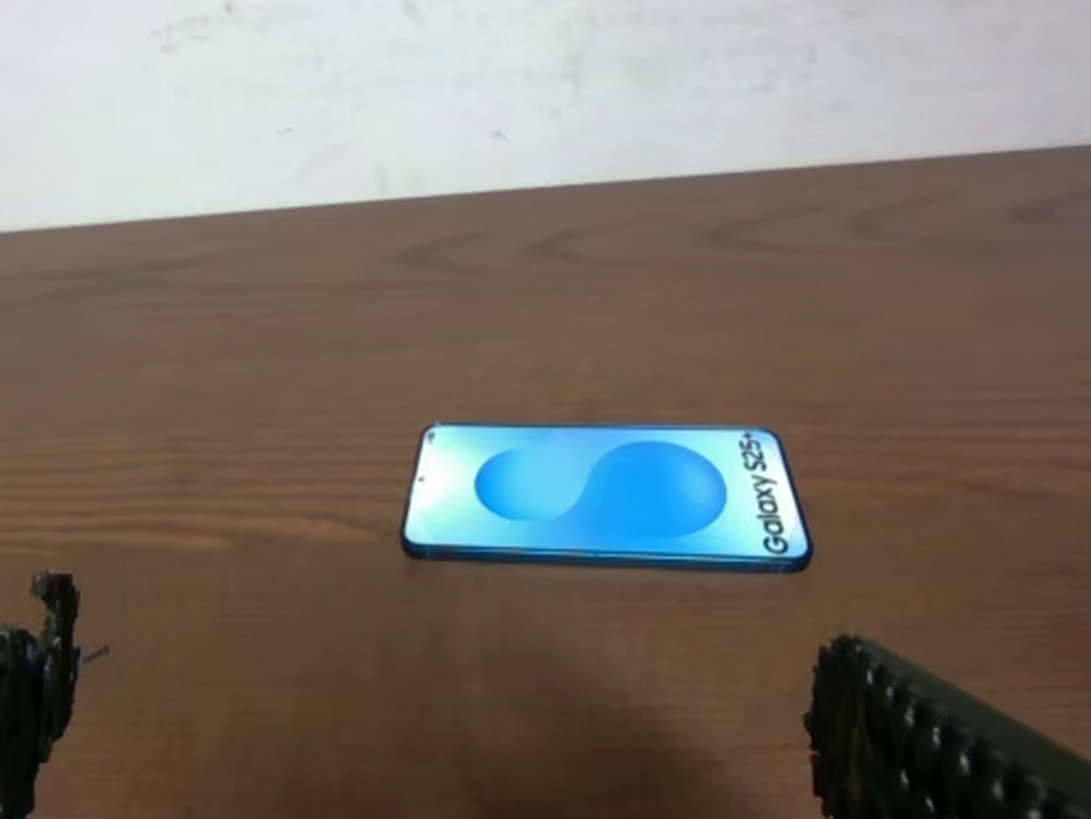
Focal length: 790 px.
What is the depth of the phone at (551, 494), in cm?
32.3
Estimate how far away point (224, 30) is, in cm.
54.2
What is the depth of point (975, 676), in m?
0.25
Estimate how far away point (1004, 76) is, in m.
0.56
